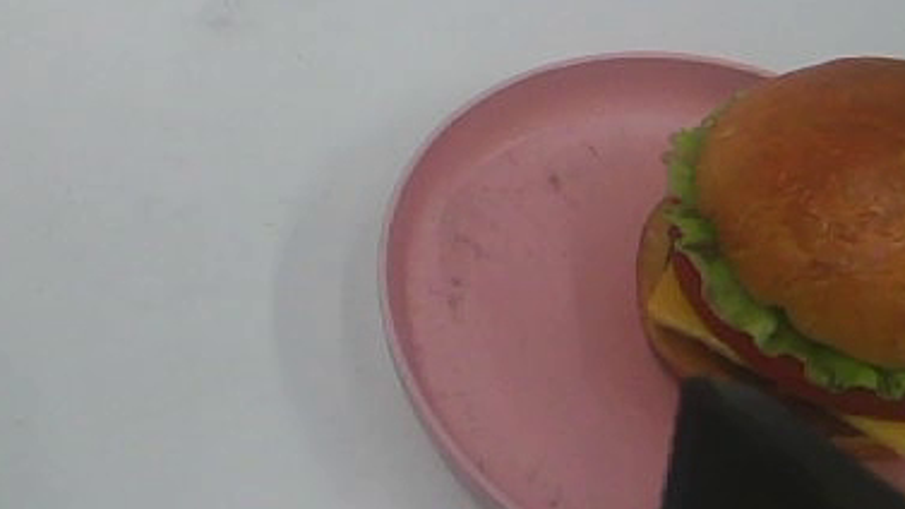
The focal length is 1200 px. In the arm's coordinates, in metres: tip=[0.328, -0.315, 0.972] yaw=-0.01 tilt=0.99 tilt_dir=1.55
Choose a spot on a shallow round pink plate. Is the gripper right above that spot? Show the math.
Shallow round pink plate: at (510, 279)
Spot straight below the gripper: below the image
Error right in the image: about 0.076 m
Error up in the image: about 0.158 m
Image right, in the arm's axes = (cos(yaw), sin(yaw)) = (cos(-0.01), sin(-0.01)) = (1.000, -0.010)
Image up, in the arm's axes = (-sin(yaw), cos(yaw)) = (0.010, 1.000)
Move = error right * image right + error up * image up = 0.076 * (1.000, -0.010) + 0.158 * (0.010, 1.000) = (0.078, 0.157) m
Target = tip + move = (0.328, -0.315) + (0.078, 0.157) = (0.406, -0.158) m
Length of the move = sqrt(0.078^2 + 0.157^2) = 0.175 m
Lined up (within 0.02 m)? 0.175 >= 0.02, so no
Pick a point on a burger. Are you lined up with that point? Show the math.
Burger: at (858, 253)
Spot straight below the gripper: below the image
Error right in the image: about 0.144 m
Error up in the image: about 0.112 m
Image right, in the arm's axes = (cos(yaw), sin(yaw)) = (cos(-0.01), sin(-0.01)) = (1.000, -0.010)
Image up, in the arm's axes = (-sin(yaw), cos(yaw)) = (0.010, 1.000)
Move = error right * image right + error up * image up = 0.144 * (1.000, -0.010) + 0.112 * (0.010, 1.000) = (0.145, 0.111) m
Target = tip + move = (0.328, -0.315) + (0.145, 0.111) = (0.473, -0.204) m
Length of the move = sqrt(0.145^2 + 0.111^2) = 0.183 m
Lined up (within 0.02 m)? 0.183 >= 0.02, so no
